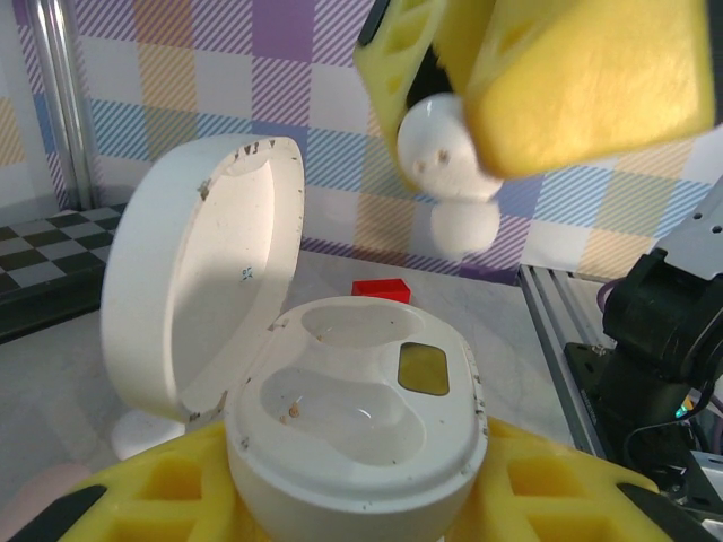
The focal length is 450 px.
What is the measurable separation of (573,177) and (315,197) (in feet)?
1.252

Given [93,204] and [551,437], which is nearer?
[551,437]

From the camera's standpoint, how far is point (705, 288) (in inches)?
12.45

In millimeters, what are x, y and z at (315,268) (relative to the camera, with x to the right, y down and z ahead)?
(-54, -6, 612)

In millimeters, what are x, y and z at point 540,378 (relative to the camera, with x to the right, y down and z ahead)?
(189, 108, 449)

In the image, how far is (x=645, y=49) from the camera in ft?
0.200

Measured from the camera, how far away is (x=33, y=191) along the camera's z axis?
2.187ft

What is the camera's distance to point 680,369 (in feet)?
1.059

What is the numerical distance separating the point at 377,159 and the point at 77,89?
47.6 cm

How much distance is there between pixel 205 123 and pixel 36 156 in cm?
25.6

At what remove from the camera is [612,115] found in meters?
0.065

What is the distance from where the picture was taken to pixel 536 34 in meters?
0.061

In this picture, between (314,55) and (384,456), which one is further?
(314,55)

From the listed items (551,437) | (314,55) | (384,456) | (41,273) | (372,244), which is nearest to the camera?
(384,456)

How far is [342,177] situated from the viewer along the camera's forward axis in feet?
2.242

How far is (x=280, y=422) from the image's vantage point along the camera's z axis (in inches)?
2.38

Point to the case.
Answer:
(353, 421)

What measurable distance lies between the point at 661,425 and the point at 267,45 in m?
0.639
